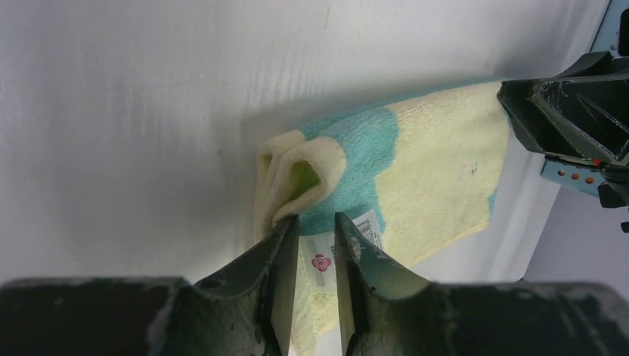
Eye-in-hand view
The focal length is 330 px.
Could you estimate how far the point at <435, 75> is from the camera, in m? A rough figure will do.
The point at <435, 75> sits about 0.20 meters away.
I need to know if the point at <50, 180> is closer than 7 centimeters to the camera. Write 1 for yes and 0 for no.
0
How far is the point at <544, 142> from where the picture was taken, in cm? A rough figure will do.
The camera is 27 centimeters from the point at <544, 142>.
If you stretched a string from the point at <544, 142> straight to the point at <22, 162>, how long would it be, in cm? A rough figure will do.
Close to 33 centimeters.
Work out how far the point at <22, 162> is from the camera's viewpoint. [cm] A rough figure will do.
The camera is 9 centimeters from the point at <22, 162>.
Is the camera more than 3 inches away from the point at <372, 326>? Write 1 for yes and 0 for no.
0
